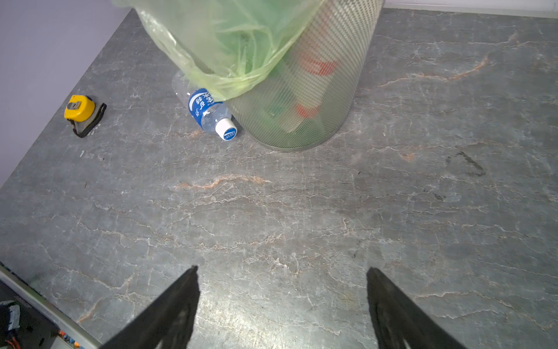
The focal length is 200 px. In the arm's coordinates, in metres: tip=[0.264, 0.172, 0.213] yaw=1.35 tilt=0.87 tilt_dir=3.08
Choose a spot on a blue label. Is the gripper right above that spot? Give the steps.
Blue label: pixel (200, 102)
Going straight down, the gripper lands at: (309, 265)
Gap right in the picture ≈ -0.169 m
Gap up in the picture ≈ 0.231 m
Picture right, in the arm's axes = (cos(yaw), sin(yaw)) = (cos(1.35), sin(1.35)) = (0.219, 0.976)
Picture up, in the arm's axes = (-sin(yaw), cos(yaw)) = (-0.976, 0.219)
Move = gap right × picture right + gap up × picture up = -0.169 × (0.219, 0.976) + 0.231 × (-0.976, 0.219) = (-0.262, -0.114) m
Goal = tip + move = (0.264, 0.172) + (-0.262, -0.114) = (0.002, 0.058) m
Length of the move = √((-0.262)² + (-0.114)²) = 0.286 m
Lined up (within 0.02 m)? 0.286 ≥ 0.02, so no
